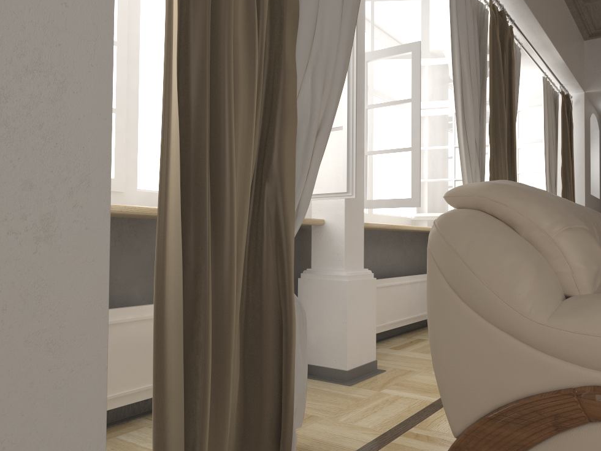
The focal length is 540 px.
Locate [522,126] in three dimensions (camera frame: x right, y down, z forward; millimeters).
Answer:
(2508, -1121, 6127)

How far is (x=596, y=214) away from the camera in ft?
8.22

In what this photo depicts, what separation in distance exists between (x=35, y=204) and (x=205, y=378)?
0.60 meters

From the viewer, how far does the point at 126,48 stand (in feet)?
7.30

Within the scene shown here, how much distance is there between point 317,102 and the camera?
1.86m

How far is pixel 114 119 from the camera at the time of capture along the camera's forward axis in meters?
2.18

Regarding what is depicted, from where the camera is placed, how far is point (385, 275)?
3.90 metres

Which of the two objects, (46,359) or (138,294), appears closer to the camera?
(46,359)

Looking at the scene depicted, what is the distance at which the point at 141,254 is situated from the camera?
7.07 ft

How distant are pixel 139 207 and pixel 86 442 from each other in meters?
1.02

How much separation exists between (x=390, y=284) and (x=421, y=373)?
0.95 meters

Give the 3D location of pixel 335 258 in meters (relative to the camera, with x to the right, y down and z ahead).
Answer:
(0.18, 0.16, 2.75)

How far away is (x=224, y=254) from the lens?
1.35m

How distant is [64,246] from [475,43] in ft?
10.0

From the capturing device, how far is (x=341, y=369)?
266 centimetres

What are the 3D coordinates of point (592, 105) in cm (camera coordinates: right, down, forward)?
(335, -138, 623)

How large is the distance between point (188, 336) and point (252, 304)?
1.07ft

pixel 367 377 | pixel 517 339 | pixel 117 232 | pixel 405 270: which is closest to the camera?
pixel 517 339

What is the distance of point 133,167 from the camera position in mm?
2264

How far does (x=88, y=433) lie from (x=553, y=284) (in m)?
1.25

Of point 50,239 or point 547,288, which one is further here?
point 547,288

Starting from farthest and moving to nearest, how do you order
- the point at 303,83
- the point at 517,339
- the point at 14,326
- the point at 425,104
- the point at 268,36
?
1. the point at 425,104
2. the point at 303,83
3. the point at 268,36
4. the point at 517,339
5. the point at 14,326

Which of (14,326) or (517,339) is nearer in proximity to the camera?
(14,326)
